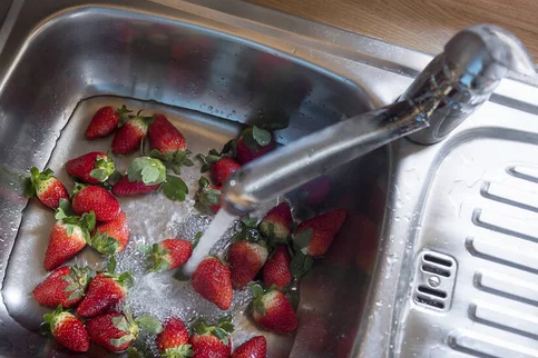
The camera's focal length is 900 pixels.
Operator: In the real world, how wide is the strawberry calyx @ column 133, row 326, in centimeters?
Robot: Measured across, the strawberry calyx @ column 133, row 326 comes to 2.7 cm.
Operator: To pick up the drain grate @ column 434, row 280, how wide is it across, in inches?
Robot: The real width of the drain grate @ column 434, row 280 is roughly 1.2 in.
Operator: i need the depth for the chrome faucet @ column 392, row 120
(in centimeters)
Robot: From the lens, the chrome faucet @ column 392, row 120 is about 63.3 cm away.
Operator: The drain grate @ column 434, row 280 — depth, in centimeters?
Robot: The distance between the lens and the drain grate @ column 434, row 280 is 68.9 cm.
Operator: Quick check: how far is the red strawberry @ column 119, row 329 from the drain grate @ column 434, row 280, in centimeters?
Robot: A straight line from the red strawberry @ column 119, row 329 to the drain grate @ column 434, row 280 would be 24.9 cm long.
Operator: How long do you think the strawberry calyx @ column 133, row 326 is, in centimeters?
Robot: The actual length of the strawberry calyx @ column 133, row 326 is close to 4.1 cm.
